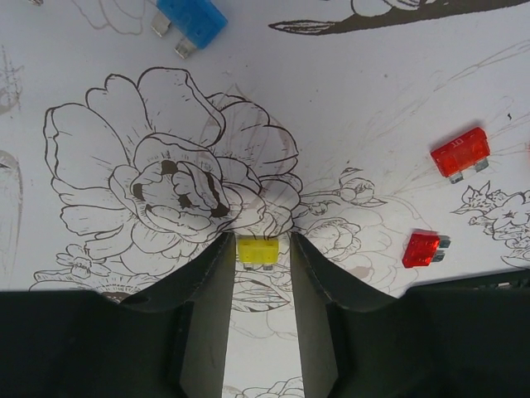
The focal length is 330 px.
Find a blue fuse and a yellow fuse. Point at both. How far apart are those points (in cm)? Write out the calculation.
Blue fuse: at (199, 21), depth ≈ 9.9 cm
Yellow fuse: at (257, 250), depth ≈ 15.2 cm
Gap across the image ≈ 8.0 cm
Depth gap = 15.2 − 9.9 = 5.3 cm
Total distance = √(gap across the image² + depth gap²) = √(8.0² + 5.3²) = 9.6 cm
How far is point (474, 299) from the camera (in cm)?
3.4
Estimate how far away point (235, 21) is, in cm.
10.2
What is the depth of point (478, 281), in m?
0.16
